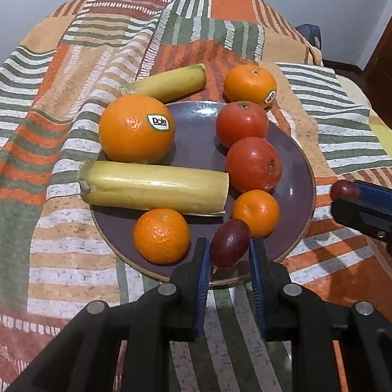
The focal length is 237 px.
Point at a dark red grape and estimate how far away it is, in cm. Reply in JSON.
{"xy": [230, 243], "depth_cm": 11.3}
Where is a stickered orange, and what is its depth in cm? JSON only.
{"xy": [250, 86], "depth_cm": 24.8}
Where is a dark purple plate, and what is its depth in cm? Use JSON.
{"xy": [292, 175], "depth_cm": 21.1}
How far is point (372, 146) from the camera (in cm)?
29.3
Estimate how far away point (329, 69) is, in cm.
38.3
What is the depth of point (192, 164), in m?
0.21
